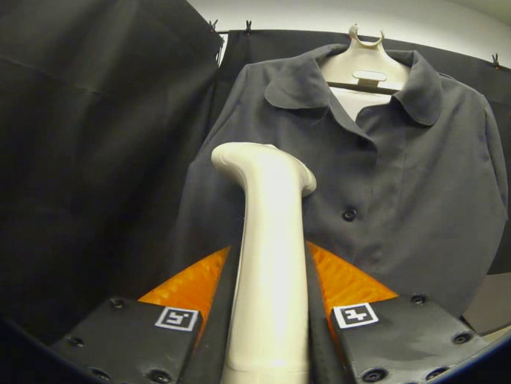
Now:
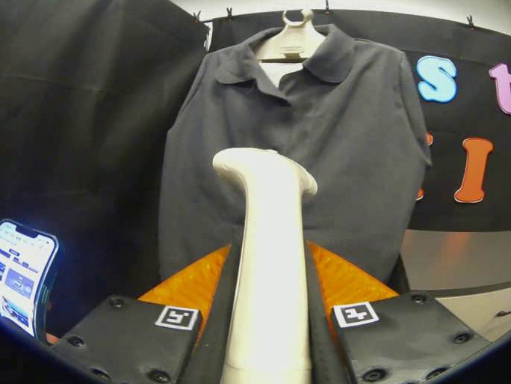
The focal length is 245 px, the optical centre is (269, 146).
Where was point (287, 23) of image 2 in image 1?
[355, 42]
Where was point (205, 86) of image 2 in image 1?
[247, 107]
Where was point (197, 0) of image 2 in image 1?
[214, 9]
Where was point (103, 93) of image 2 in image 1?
[99, 96]
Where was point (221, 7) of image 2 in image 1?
[240, 19]
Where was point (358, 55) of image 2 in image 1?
[446, 93]
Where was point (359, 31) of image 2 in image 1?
hidden
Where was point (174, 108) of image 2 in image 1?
[177, 124]
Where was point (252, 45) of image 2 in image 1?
[318, 61]
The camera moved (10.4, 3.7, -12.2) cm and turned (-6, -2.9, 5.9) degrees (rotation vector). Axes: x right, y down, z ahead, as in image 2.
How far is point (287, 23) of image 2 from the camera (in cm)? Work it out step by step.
In image 1: (355, 42)
Lens distortion: too large to triangulate
Depth: about 46.1 cm
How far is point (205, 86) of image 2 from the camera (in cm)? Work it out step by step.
In image 1: (247, 107)
Lens distortion: too large to triangulate
Depth: about 46.2 cm
